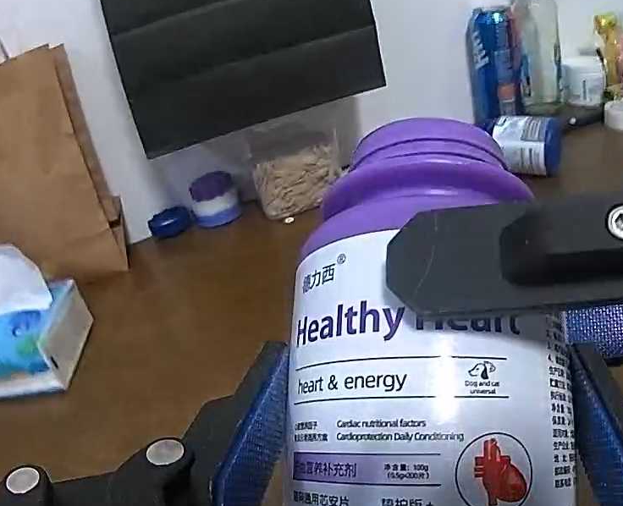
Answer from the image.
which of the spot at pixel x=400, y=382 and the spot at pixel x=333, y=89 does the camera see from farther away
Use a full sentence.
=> Of the pair the spot at pixel x=400, y=382 and the spot at pixel x=333, y=89, the one farther out is the spot at pixel x=333, y=89.
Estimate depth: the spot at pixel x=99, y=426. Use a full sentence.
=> The depth of the spot at pixel x=99, y=426 is 14.5in.
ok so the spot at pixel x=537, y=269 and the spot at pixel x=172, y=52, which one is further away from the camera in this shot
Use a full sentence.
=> Of the spot at pixel x=537, y=269 and the spot at pixel x=172, y=52, the one sitting further away is the spot at pixel x=172, y=52.
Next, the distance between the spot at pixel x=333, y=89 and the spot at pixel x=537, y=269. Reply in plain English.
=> Straight-line distance, the spot at pixel x=333, y=89 to the spot at pixel x=537, y=269: 17.8in.
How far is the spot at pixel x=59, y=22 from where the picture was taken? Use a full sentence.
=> Measured from the camera, the spot at pixel x=59, y=22 is 20.2in away.
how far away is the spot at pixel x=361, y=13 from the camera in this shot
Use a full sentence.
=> The estimated depth of the spot at pixel x=361, y=13 from the camera is 18.3in.
